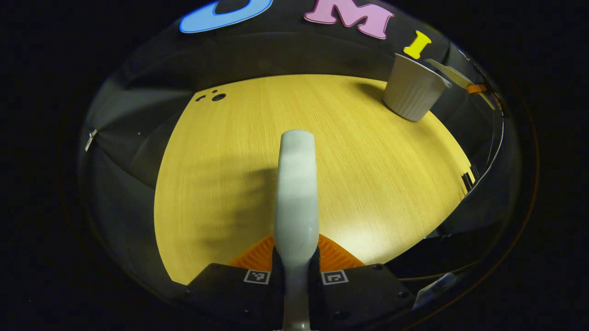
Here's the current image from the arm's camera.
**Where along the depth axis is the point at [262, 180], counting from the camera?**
Roughly 24.3 cm from the viewpoint.

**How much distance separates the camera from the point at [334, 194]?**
Depth: 23.5 cm.

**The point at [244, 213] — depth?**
Around 21.3 cm.

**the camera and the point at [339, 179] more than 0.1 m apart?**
yes

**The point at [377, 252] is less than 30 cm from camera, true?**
yes

